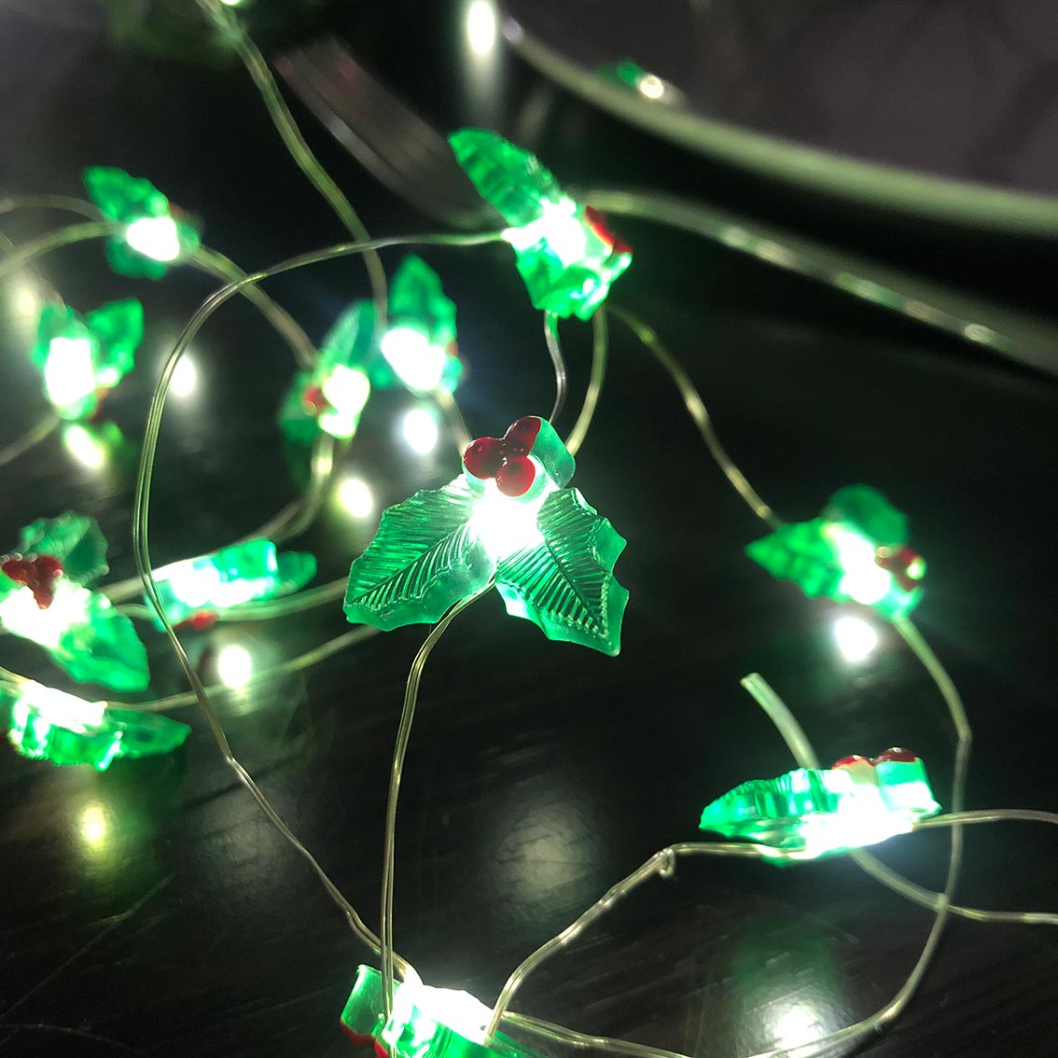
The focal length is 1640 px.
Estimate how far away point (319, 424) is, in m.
0.245
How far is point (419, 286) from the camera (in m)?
0.251
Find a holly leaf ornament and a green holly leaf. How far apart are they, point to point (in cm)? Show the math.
Holly leaf ornament: pixel (497, 545), depth: about 16.7 cm
Green holly leaf: pixel (568, 576), depth: about 16.2 cm
Offset across the image: about 0.8 cm
Depth offset = 16.7 - 16.2 = 0.5 cm
Distance = sqrt(offset across the image^2 + depth offset^2) = sqrt(0.8^2 + 0.5^2) = 0.9 cm
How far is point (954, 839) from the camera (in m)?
0.186
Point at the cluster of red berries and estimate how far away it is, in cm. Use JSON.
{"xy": [879, 758], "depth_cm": 17.9}
